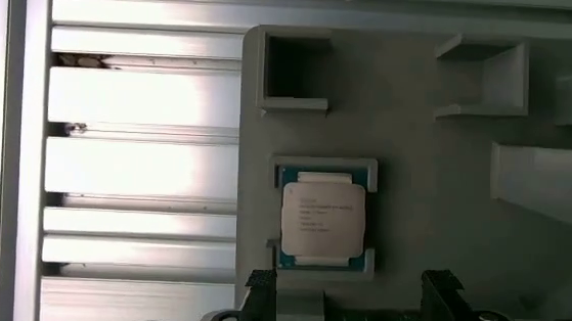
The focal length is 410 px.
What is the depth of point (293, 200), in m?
0.21
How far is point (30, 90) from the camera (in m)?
0.23
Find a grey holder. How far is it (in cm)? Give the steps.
Location: (502, 60)
Edge pixels: (481, 39), (481, 115)
Apparent size = 115 - 39 = 76 px
True size: about 3.6 cm
Distance from the camera = focal length * true size / apparent size = 410 * 3.6 / 76 = 19.4 cm
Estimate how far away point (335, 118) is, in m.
0.22
